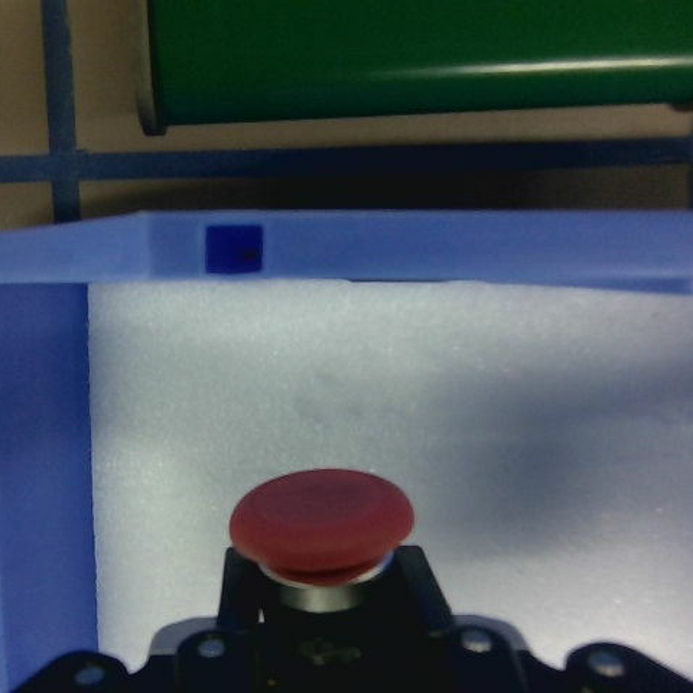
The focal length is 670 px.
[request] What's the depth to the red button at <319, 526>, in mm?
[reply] 132 mm
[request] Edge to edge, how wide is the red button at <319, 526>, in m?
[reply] 0.037 m
